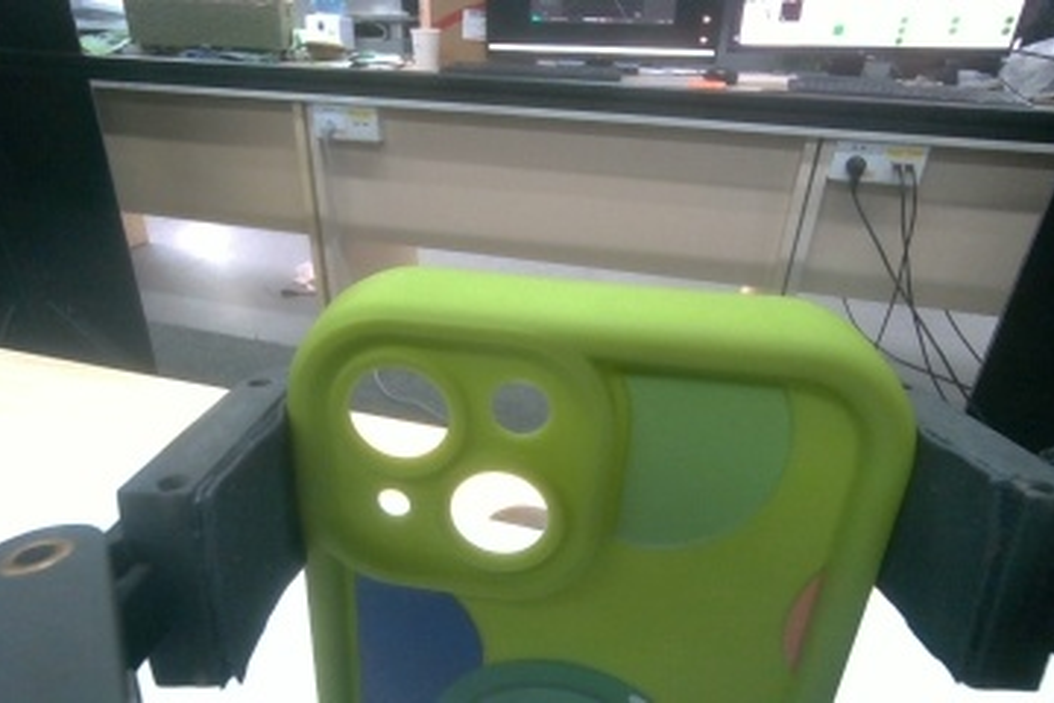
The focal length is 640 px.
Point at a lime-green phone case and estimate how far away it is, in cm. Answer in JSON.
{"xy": [604, 534], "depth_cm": 7.2}
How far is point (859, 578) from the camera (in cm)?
7.1
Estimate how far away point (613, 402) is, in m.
0.068
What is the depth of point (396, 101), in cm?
103.0
